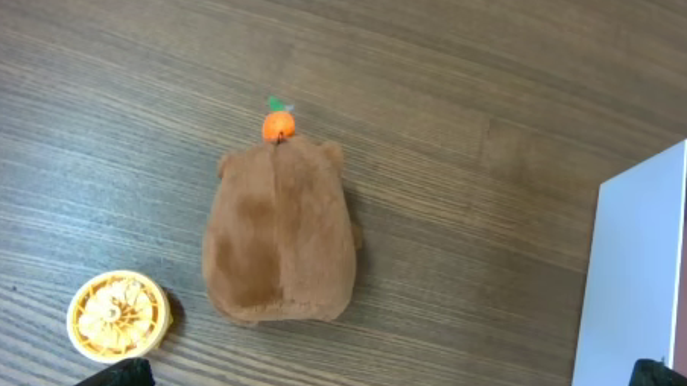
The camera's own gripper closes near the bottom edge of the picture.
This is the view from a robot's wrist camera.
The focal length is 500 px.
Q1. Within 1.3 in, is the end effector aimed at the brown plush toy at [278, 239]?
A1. No.

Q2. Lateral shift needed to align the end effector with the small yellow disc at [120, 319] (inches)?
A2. Left by 5.9 in.

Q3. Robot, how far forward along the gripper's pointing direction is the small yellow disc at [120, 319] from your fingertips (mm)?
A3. 146 mm.

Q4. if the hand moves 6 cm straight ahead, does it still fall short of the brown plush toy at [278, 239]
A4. Yes.

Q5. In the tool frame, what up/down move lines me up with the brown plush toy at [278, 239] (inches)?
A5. Down by 2.0 in.

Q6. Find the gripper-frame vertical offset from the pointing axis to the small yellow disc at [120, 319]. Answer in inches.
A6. Down by 4.0 in.

